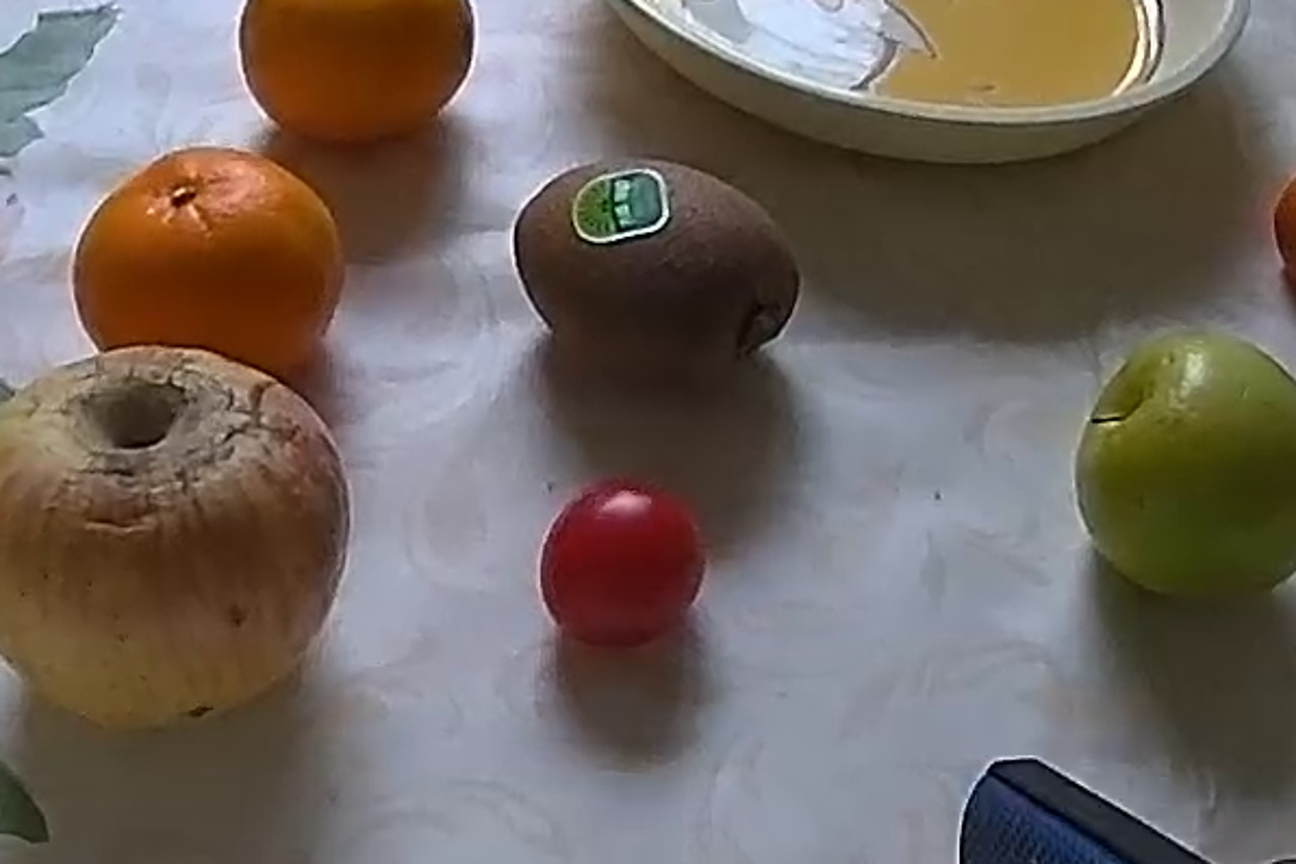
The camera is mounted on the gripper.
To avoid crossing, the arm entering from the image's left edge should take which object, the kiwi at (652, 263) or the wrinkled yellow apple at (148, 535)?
the wrinkled yellow apple
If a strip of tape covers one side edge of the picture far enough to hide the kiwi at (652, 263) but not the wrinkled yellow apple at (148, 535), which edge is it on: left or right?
right
